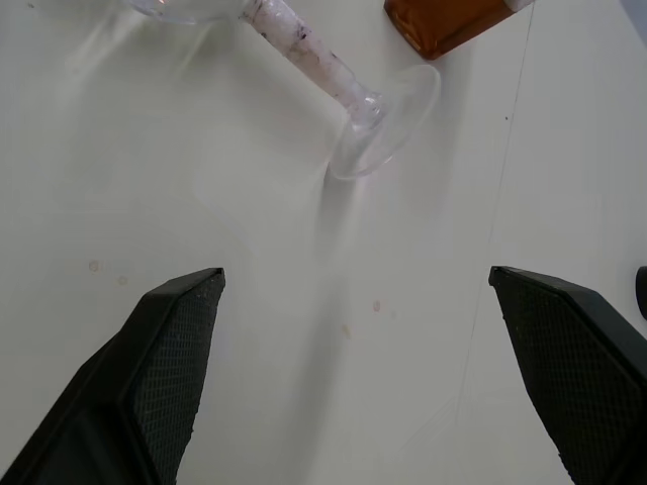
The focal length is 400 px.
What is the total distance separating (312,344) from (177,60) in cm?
14.8

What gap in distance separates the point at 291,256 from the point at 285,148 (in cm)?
5.6

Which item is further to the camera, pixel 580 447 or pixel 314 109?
pixel 314 109

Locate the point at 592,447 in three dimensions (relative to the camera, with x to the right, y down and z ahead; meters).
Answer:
(0.045, 0.034, 0.065)

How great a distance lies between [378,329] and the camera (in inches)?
9.22

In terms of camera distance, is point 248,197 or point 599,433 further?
point 248,197

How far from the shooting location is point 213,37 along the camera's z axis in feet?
0.608

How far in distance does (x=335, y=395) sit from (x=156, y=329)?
0.163m

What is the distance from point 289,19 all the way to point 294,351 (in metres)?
0.155

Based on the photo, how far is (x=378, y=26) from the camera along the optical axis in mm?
262

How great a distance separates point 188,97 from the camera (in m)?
0.176

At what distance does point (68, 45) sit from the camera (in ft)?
0.494

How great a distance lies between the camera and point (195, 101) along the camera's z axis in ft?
0.582

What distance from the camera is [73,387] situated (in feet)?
0.189

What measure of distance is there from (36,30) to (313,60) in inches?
4.43

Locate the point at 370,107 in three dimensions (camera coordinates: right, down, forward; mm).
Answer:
(32, -81, 238)

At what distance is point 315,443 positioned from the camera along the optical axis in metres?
0.199

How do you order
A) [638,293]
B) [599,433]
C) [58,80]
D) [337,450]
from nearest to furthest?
[599,433], [58,80], [337,450], [638,293]

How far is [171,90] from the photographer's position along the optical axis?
171mm

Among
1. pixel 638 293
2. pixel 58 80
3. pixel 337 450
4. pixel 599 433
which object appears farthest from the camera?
pixel 638 293

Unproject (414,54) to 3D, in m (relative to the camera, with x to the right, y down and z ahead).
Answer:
(0.069, -0.133, 0.279)

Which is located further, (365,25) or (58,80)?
(365,25)
